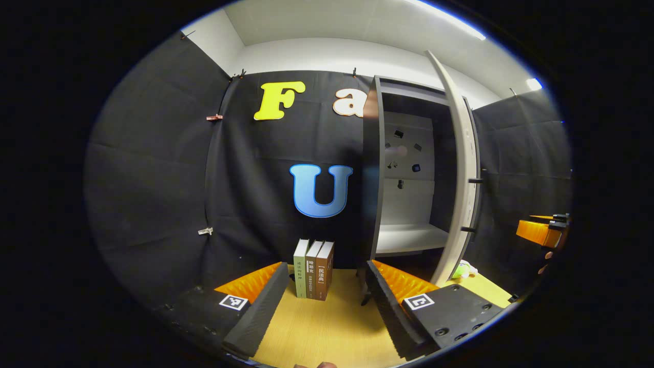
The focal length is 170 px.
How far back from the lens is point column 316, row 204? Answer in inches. Approximately 32.0 in.
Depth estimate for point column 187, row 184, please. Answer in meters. The depth is 0.535 m.
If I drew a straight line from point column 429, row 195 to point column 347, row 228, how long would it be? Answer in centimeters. Roughly 46.7 cm.
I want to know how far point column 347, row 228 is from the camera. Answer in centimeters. About 83.0 cm.
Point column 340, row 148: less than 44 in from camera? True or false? true
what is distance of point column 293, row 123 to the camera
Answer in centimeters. Looks like 79.1 cm.
